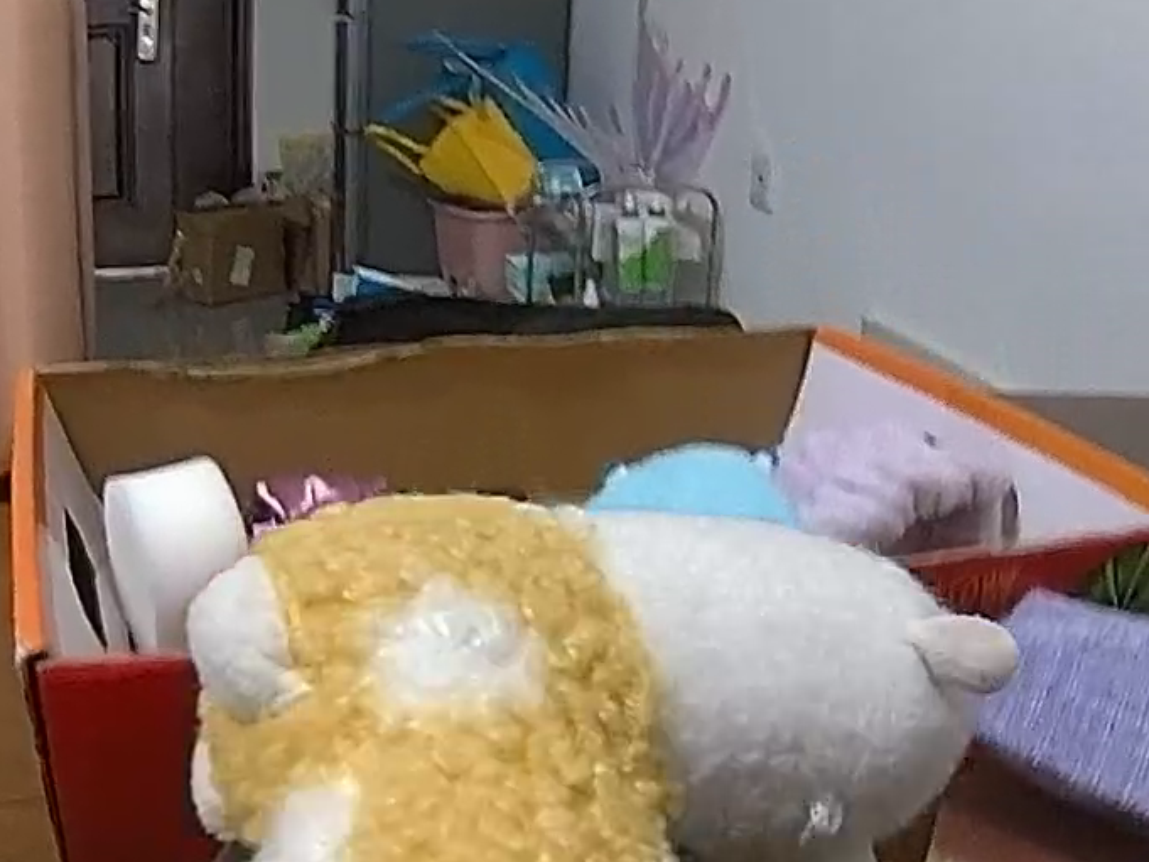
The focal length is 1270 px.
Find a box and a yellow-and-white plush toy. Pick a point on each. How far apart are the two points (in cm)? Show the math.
Box: pixel (228, 245), depth ≈ 416.8 cm
Yellow-and-white plush toy: pixel (473, 717), depth ≈ 13.8 cm
Gap in the image plane ≈ 137.8 cm
Depth gap = 416.8 - 13.8 = 403.0 cm
Total distance = √(gap in the image plane² + depth gap²) = √(137.8² + 403.0²) = 425.9 cm
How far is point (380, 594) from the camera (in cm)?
14.7
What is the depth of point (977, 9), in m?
1.284
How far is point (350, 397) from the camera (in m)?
0.468
